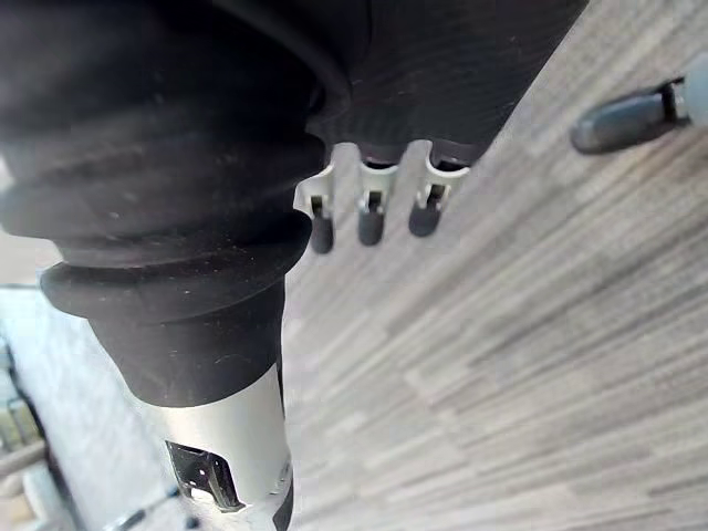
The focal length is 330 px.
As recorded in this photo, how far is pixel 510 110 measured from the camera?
0.286 ft

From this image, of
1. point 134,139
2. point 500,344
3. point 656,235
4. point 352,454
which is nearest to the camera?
point 134,139

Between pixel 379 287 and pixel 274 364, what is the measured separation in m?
0.625

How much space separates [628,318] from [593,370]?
9.4 cm

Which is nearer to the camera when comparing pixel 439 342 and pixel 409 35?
pixel 409 35

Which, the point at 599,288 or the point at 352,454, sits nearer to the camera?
the point at 599,288

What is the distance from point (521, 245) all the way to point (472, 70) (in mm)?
514

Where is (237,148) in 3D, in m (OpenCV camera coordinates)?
(-0.016, -0.019, 0.048)

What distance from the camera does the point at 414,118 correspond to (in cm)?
8.7

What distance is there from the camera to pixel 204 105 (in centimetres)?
4.4

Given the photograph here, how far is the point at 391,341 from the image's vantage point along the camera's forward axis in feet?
2.322

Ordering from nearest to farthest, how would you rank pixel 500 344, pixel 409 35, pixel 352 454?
pixel 409 35, pixel 500 344, pixel 352 454

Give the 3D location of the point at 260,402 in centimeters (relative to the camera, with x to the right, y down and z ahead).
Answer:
(-1.8, 2.6, 7.1)

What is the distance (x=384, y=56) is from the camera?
6.7 cm

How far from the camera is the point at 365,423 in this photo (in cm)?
81.1

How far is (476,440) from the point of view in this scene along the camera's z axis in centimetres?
64.4

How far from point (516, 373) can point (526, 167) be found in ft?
1.113

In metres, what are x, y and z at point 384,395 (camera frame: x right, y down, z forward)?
(0.089, 0.259, 0.753)

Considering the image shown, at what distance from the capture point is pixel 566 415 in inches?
21.13

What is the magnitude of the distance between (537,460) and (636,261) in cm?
37.4

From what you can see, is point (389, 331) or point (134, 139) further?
point (389, 331)

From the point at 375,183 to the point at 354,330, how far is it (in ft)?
2.061

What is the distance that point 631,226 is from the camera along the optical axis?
0.441 m
